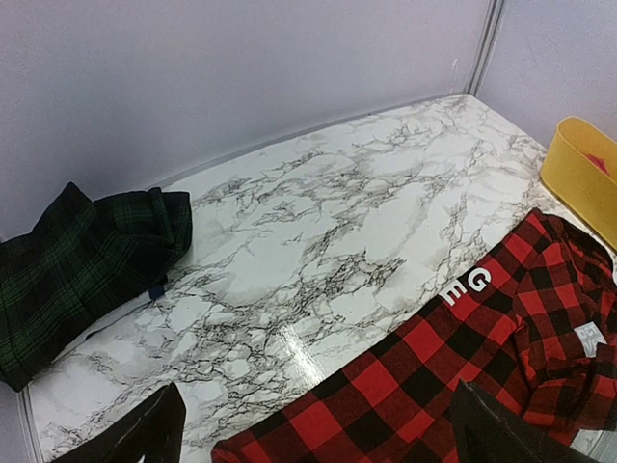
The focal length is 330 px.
Input: The dark green-black plaid garment at pixel 91,256 is the destination. Which way should the cloth at pixel 497,328 be pushed: left or right?
A: right
B: left
Output: B
Input: In image coordinates, must the dark green-black plaid garment at pixel 91,256 move up or down to reach the cloth at pixel 497,328?
A: down
B: up
Output: A
